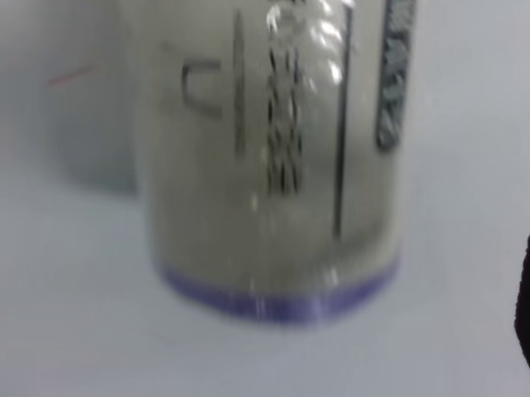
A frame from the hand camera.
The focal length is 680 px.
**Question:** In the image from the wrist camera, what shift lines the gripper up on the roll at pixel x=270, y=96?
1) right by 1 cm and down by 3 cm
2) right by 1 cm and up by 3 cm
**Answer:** 2) right by 1 cm and up by 3 cm

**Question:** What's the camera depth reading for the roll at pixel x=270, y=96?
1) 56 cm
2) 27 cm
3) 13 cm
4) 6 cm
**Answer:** 3) 13 cm

